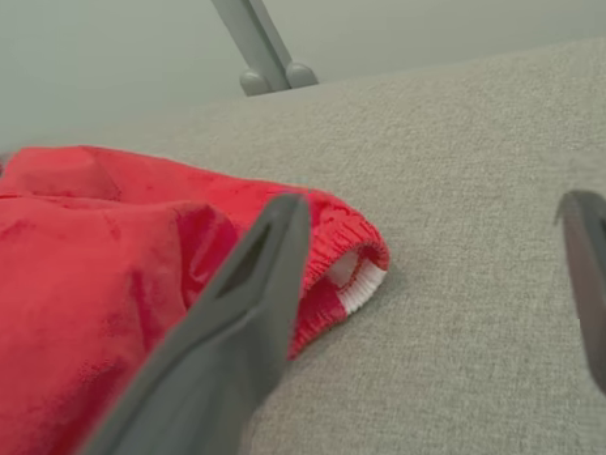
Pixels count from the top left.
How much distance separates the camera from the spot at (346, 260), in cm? Looks like 26.3cm.
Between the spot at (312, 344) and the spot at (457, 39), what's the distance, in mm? About 527mm, straight-line.
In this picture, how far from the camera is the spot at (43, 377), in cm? I'd say 19.3cm.
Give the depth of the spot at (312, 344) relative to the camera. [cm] Looks like 26.0cm.
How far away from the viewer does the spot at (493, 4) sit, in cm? It's about 64.0cm away.
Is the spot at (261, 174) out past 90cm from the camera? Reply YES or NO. NO
